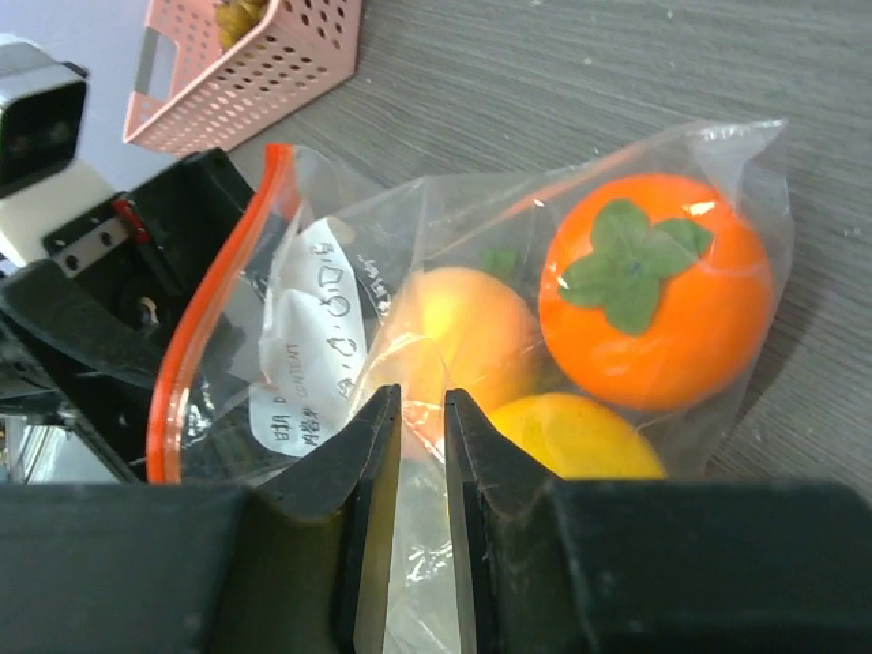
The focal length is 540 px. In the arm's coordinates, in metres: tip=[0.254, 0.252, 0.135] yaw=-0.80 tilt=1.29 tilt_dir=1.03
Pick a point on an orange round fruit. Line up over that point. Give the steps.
Orange round fruit: at (668, 341)
Spot straight below the gripper: (603, 438)
Gap right in the picture ≈ 0.051 m
Gap up in the picture ≈ 0.020 m
Picture right, in the arm's axes = (cos(yaw), sin(yaw)) = (cos(-0.80), sin(-0.80)) = (0.697, -0.717)
Picture up, in the arm's axes = (-sin(yaw), cos(yaw)) = (0.717, 0.697)
Move = gap right × picture right + gap up × picture up = 0.051 × (0.697, -0.717) + 0.020 × (0.717, 0.697) = (0.050, -0.023) m
New position = tip + move = (0.254, 0.252) + (0.050, -0.023) = (0.304, 0.229) m
Distance to move = √(0.050² + (-0.023)²) = 0.055 m
Lined up to begin with (within 0.02 m)? 0.055 ≥ 0.02, so no
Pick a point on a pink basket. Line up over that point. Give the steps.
Pink basket: at (232, 94)
Spot straight below the gripper: (603, 438)
Gap right in the picture ≈ -0.275 m
Gap up in the picture ≈ 0.309 m
Picture right, in the arm's axes = (cos(yaw), sin(yaw)) = (cos(-0.80), sin(-0.80)) = (0.697, -0.717)
Picture up, in the arm's axes = (-sin(yaw), cos(yaw)) = (0.717, 0.697)
Move = gap right × picture right + gap up × picture up = -0.275 × (0.697, -0.717) + 0.309 × (0.717, 0.697) = (0.030, 0.413) m
New position = tip + move = (0.254, 0.252) + (0.030, 0.413) = (0.284, 0.665) m
Distance to move = √(0.030² + 0.413²) = 0.414 m
Lined up to begin with (within 0.02 m)? 0.414 ≥ 0.02, so no
